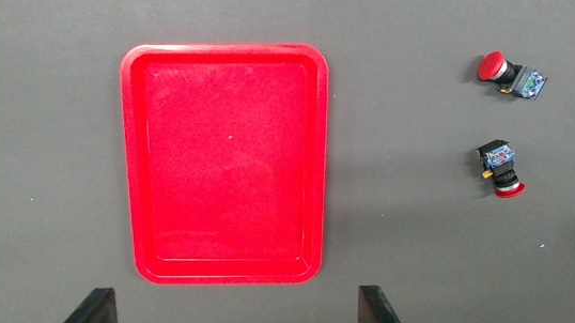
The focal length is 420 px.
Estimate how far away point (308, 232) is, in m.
0.597
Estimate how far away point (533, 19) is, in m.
0.543
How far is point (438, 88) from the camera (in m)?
0.563
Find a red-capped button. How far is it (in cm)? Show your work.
Pixel: (493, 61)
Endpoints: (482, 80), (499, 52)
Apparent size = √((499 - 482)² + (80 - 52)²) = 33 px
Physical size ≈ 4.0 cm
Depth = focal length × physical size / apparent size = 420 × 4.0 / 33 = 50.9 cm
